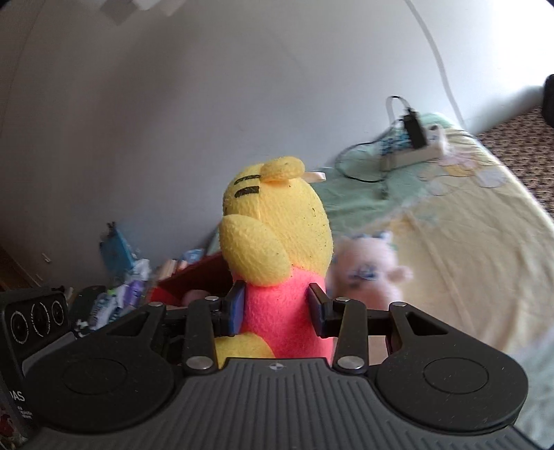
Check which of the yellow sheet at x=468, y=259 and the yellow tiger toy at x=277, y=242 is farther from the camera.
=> yellow sheet
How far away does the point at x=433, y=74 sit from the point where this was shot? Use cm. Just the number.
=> 49.7
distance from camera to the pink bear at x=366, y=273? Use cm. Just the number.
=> 30.3
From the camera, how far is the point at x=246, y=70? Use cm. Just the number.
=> 56.5
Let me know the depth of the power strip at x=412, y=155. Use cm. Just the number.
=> 45.6
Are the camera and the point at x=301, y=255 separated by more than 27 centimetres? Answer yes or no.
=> No.
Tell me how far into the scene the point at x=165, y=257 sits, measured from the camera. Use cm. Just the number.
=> 101.8
